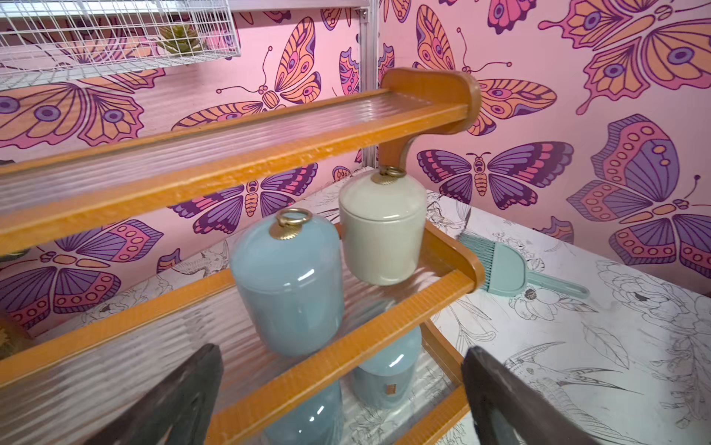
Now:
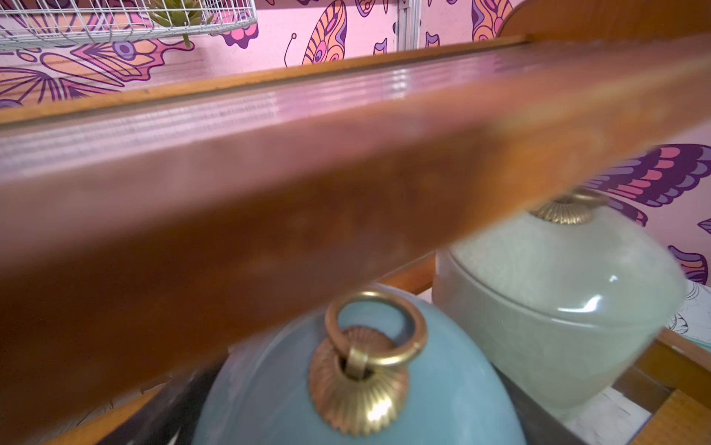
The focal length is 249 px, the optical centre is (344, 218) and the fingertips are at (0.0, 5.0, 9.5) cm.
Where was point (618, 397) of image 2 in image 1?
[431, 274]
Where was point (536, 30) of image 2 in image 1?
[394, 86]
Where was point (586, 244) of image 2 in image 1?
[386, 192]
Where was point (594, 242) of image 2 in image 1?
[390, 191]
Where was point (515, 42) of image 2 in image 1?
[383, 92]
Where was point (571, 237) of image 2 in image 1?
[382, 189]
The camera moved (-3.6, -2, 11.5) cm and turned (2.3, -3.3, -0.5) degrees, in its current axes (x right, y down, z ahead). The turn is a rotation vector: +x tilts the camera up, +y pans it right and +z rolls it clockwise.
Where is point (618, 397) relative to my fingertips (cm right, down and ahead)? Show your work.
In image 1: (431, 274)
Lens distortion: small
Without the rotation = (431, 274) rotated by (-2.3, 3.3, 0.5) degrees = (448, 287)
Disparity in x = 448 - 618 = -170 px
Pixels from centre = 448 - 344 = 104 px
Depth = (focal length * move right - pixels from centre * move ahead) / disparity = (249 * (-3.6) - 104 * 11.5) / (-170) = (-896.4 - 1196) / (-170) = -2092.4 / (-170) = 12.3 cm
Right of the camera ≈ 13.7 cm
Down from the camera ≈ 8.3 cm
From the fingertips = (right, down, depth) - fingertips = (13.7, 8.3, 12.3) - (0.0, 5.0, 9.5) = (13.7, 3.3, 2.8) cm
Between the fingers? no
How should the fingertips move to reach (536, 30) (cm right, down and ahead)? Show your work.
In image 1: (394, 86)
Lens distortion: small
Without the rotation = (394, 86) rotated by (-2.3, 3.3, 0.5) degrees = (409, 97)
Disparity in x = 409 - 536 = -127 px
Pixels from centre = 409 - 344 = 65 px
Depth = (focal length * move right - pixels from centre * move ahead) / disparity = (249 * (-3.6) - 65 * 11.5) / (-127) = (-896.4 - 747.5) / (-127) = -1643.9 / (-127) = 12.9 cm
Right of the camera ≈ 10.0 cm
Down from the camera ≈ -9.1 cm
From the fingertips = (right, down, depth) - fingertips = (10.0, -9.1, 12.9) - (0.0, 5.0, 9.5) = (10.0, -14.1, 3.4) cm
Between the fingers? no
